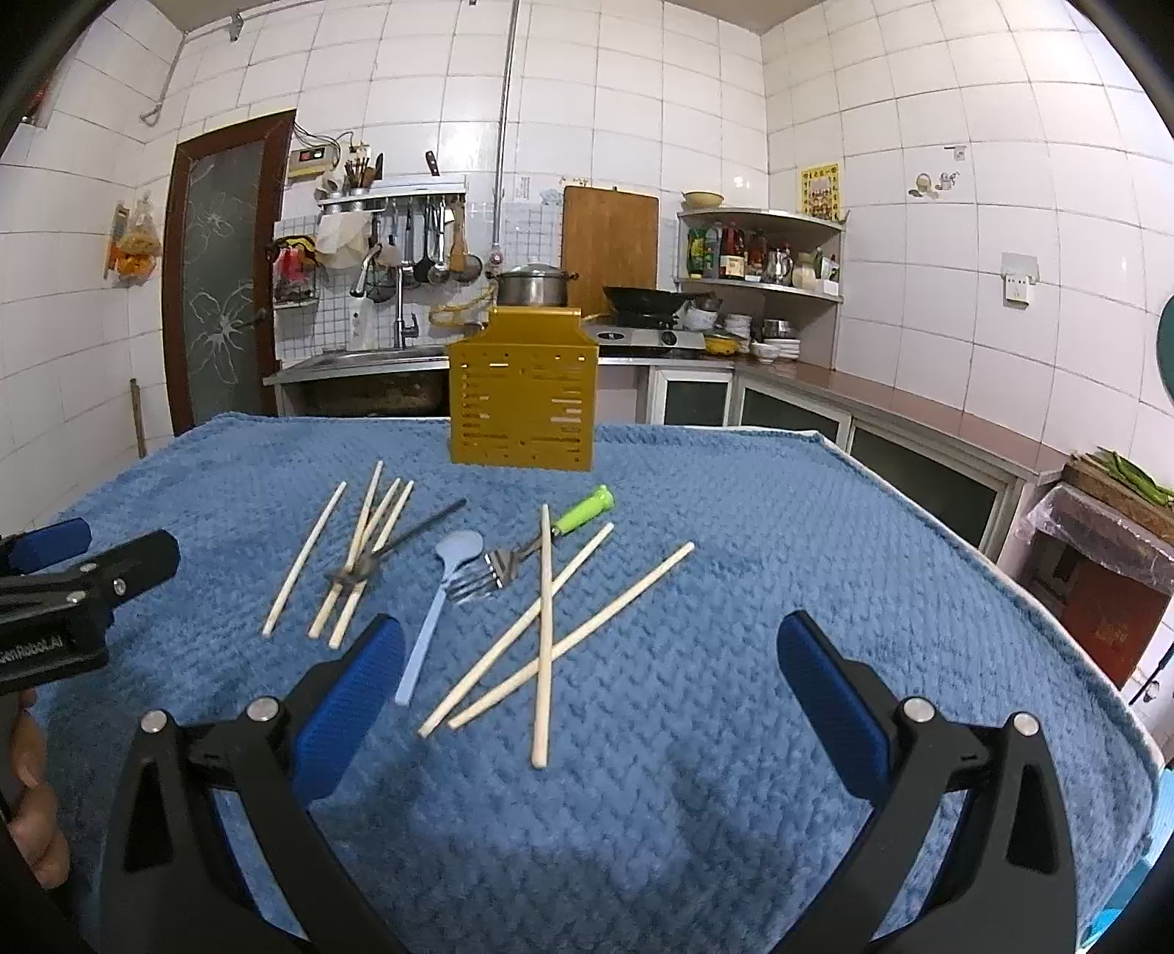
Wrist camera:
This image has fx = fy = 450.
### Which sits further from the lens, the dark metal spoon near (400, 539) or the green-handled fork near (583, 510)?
green-handled fork

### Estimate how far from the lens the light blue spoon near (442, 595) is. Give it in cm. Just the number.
26.3

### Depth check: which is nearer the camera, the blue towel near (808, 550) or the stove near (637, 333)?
blue towel

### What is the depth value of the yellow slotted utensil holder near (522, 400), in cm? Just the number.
44.7

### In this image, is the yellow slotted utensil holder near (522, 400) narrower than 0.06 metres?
no

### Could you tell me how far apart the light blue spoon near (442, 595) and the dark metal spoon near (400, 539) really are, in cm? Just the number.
7.2

